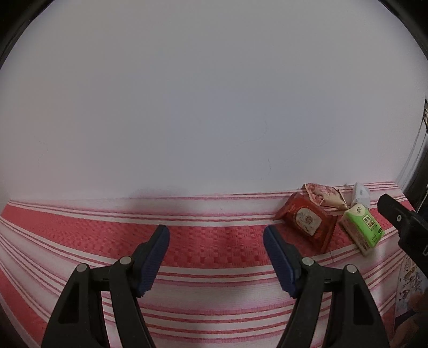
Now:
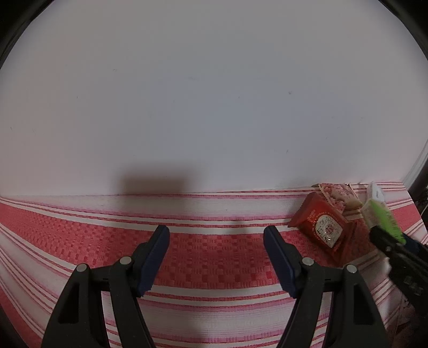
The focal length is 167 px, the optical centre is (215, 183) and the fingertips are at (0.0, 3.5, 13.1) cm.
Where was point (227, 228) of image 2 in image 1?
[221, 222]
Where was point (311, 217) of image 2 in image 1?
[291, 210]
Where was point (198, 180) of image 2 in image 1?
[196, 185]
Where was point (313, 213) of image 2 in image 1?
[294, 207]
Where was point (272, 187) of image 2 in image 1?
[260, 190]
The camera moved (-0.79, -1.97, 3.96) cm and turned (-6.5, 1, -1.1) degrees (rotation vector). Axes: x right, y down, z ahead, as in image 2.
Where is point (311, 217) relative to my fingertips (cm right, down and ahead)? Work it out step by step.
Same point in image 1: (291, 210)
Lens distortion: too large to triangulate
Estimated depth ≈ 14.1 cm
Right of the camera ≈ 9.4 cm
Down from the camera ≈ 3.3 cm
From the fingertips = (right, down, depth) − fingertips = (9.4, 3.3, 14.1) − (0.0, 3.5, 13.1) = (9.4, -0.2, 1.0) cm
Would the fingertips close on that exact spot? no
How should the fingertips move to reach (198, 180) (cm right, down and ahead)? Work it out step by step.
Same point in image 1: (196, 185)
Lens distortion: small
Without the rotation = (196, 185) rotated by (6.5, -1, 1.1) degrees = (193, 166)
Disparity in y = 166 − 180 = -14 px
Pixels from centre = 166 − 183 = -17 px
Depth = (focal length × move down − pixels from centre × move ahead) / disparity = (167 × (-1.97) − (-17) × 3.96) / (-14) = (-328.99 − (-67.32)) / (-14) = -261.67 / (-14) = 18.7 cm
Right of the camera = (x − centre x) × depth / focal length = (198 − 215) × 18.7 / 167 = -1.9 cm
Down from the camera = (y − centre y) × depth / focal length = (180 − 183) × 18.7 / 167 = -0.3 cm
From the fingertips = (right, down, depth) − fingertips = (-1.9, -0.3, 18.7) − (0.0, 3.5, 13.1) = (-1.9, -3.8, 5.6) cm
Would the fingertips close on that exact spot? no
